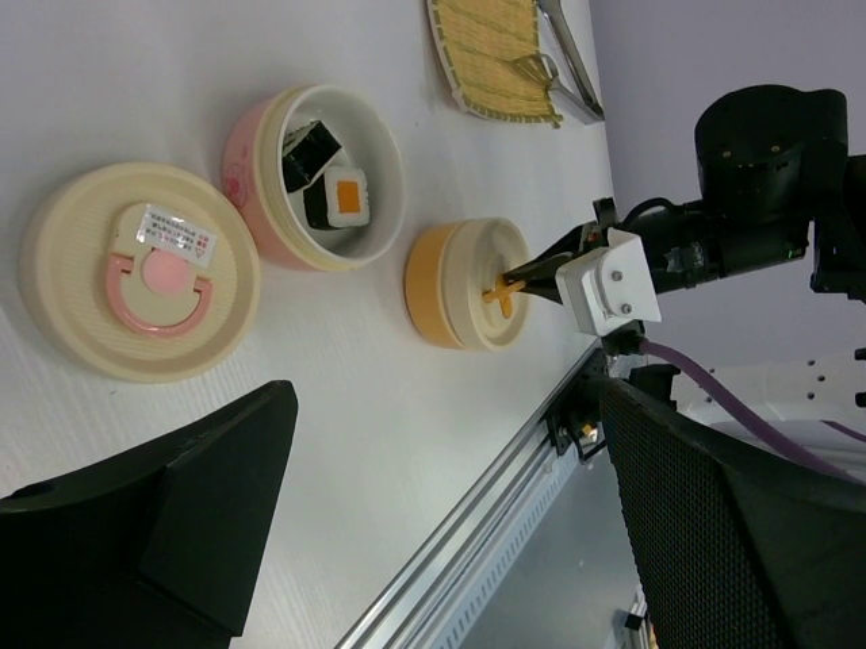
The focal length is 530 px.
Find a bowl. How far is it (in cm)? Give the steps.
Pixel: (275, 215)
Edges: (270, 99), (366, 262)
Size in pixels = sqrt((366 - 270)^2 + (262 - 99)^2) = 189 px
True size: about 11.0 cm
Distance = focal length * true size / size in pixels = 530 * 11.0 / 189 = 30.8 cm
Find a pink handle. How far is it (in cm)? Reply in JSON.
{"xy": [118, 264], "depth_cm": 25.9}
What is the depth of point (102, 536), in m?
0.068
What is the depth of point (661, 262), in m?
0.351
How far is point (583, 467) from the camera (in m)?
0.769
